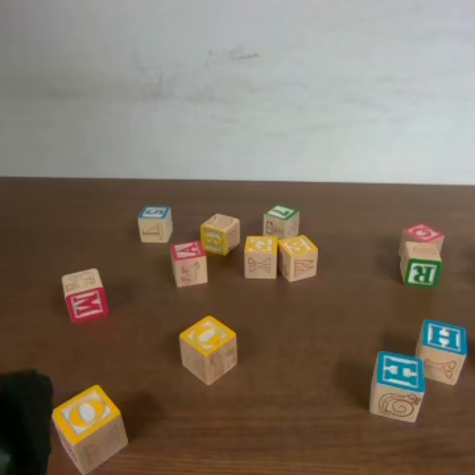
the cube at (397, 389) - width ... 32 millimeters
camera depth of the block at (86, 417) ... 248 millimeters
